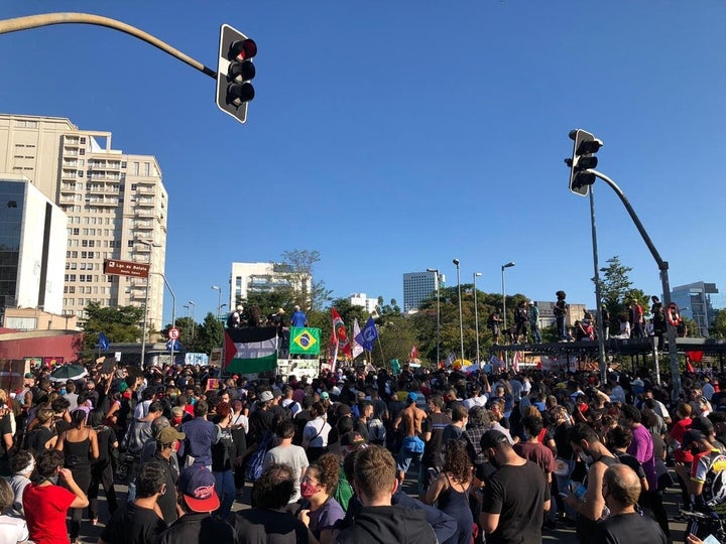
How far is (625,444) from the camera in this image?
527 centimetres

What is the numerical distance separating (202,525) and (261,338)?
14.8m

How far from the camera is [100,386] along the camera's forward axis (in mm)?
11805

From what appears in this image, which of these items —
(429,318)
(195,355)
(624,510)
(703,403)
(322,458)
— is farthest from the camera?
(429,318)

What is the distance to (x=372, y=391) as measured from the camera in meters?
10.9

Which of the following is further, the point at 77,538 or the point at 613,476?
the point at 77,538

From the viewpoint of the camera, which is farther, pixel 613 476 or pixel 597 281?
pixel 597 281

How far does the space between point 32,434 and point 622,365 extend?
35.7m

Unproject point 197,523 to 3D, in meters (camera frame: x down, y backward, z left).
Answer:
(1.54, -3.29, 1.01)

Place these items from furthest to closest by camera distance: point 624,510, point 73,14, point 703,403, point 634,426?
1. point 703,403
2. point 634,426
3. point 73,14
4. point 624,510

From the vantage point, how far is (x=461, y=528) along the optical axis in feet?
13.1

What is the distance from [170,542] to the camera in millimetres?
3168

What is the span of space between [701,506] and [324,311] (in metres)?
46.7

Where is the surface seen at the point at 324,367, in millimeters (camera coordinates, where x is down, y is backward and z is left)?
(4660, -26328, 1898)

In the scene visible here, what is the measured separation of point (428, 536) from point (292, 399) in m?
8.70

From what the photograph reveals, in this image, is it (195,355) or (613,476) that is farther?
(195,355)

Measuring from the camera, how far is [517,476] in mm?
4133

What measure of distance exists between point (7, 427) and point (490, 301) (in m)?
67.8

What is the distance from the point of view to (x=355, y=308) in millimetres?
59062

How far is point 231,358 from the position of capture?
17953mm

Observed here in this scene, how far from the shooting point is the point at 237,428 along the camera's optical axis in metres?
7.89

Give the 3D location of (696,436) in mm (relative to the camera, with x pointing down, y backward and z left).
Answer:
(1650, -5387, -3334)

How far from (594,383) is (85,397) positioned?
12935mm
